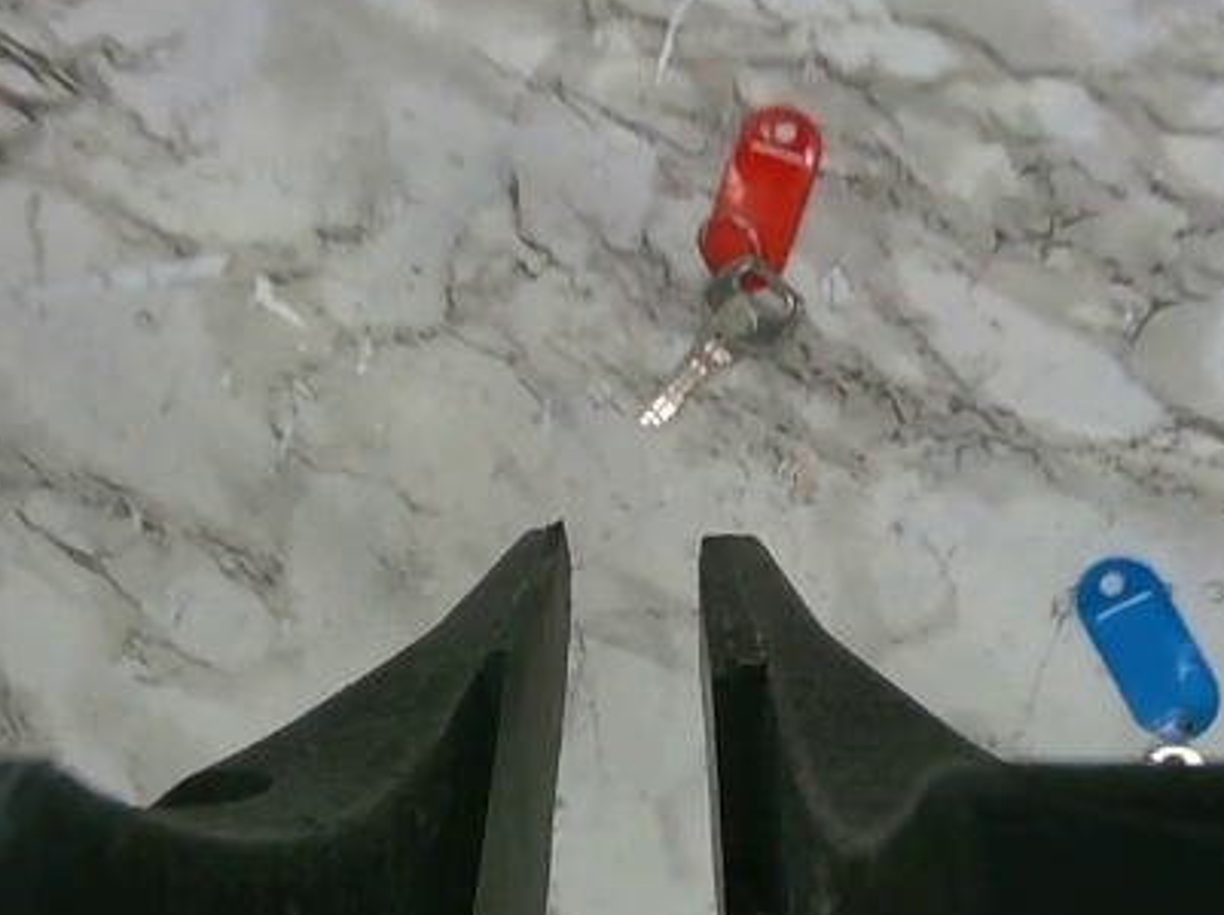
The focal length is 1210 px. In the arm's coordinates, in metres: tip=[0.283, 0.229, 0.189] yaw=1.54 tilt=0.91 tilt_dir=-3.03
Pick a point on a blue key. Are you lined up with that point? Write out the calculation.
Blue key: pixel (1155, 660)
Going straight down, the gripper lands at: (765, 485)
Gap right in the image ≈ 0.098 m
Gap up in the image ≈ -0.043 m
Image right, in the arm's axes = (cos(yaw), sin(yaw)) = (cos(1.54), sin(1.54)) = (0.031, 1.000)
Image up, in the arm's axes = (-sin(yaw), cos(yaw)) = (-1.000, 0.031)
Move = gap right × image right + gap up × image up = 0.098 × (0.031, 1.000) + (-0.043) × (-1.000, 0.031) = (0.046, 0.097) m
New position = tip + move = (0.283, 0.229) + (0.046, 0.097) = (0.329, 0.326) m
Length of the move = √(0.046² + 0.097²) = 0.107 m
Lined up (within 0.02 m)? 0.107 ≥ 0.02, so no
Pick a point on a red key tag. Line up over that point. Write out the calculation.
Red key tag: pixel (776, 157)
Going straight down, the gripper lands at: (765, 485)
Gap right in the image ≈ 0.003 m
Gap up in the image ≈ 0.085 m
Image right, in the arm's axes = (cos(yaw), sin(yaw)) = (cos(1.54), sin(1.54)) = (0.031, 1.000)
Image up, in the arm's axes = (-sin(yaw), cos(yaw)) = (-1.000, 0.031)
Move = gap right × image right + gap up × image up = 0.003 × (0.031, 1.000) + 0.085 × (-1.000, 0.031) = (-0.085, 0.006) m
New position = tip + move = (0.283, 0.229) + (-0.085, 0.006) = (0.198, 0.235) m
Length of the move = √((-0.085)² + 0.006²) = 0.085 m
Already lined up (within 0.02 m)? 0.085 ≥ 0.02, so no
